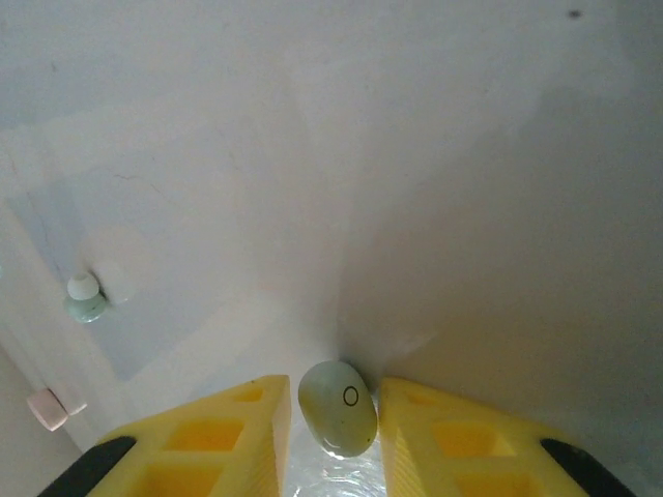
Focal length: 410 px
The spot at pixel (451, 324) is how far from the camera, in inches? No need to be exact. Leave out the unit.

3

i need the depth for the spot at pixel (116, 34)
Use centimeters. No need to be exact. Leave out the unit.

9

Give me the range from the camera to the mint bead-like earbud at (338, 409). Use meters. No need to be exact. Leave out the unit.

0.09

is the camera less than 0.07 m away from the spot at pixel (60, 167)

No

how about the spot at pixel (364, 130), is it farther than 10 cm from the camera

No

